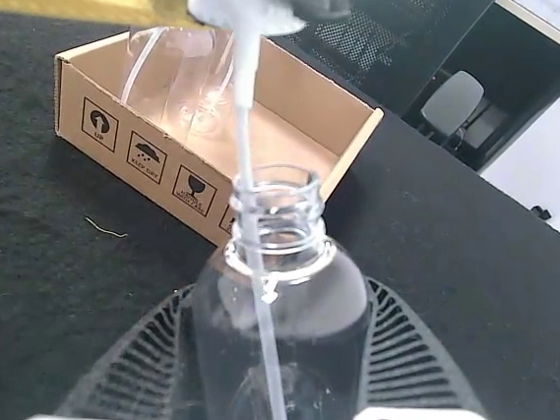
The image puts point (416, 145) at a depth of 17 inches.
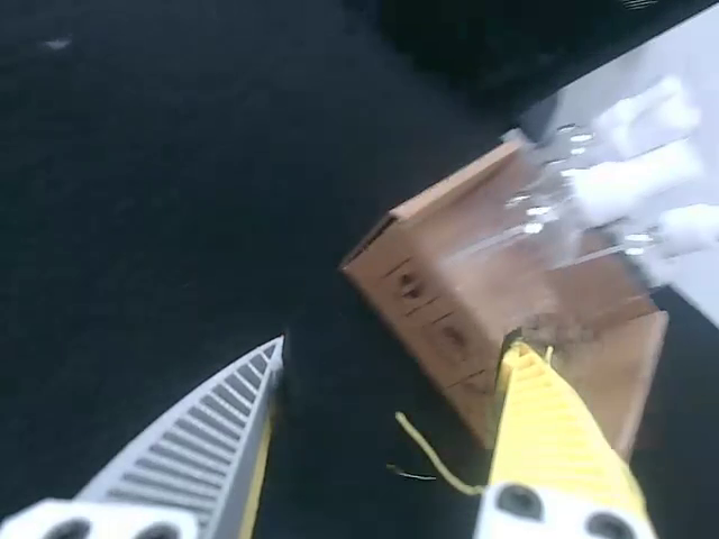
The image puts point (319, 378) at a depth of 9 inches.
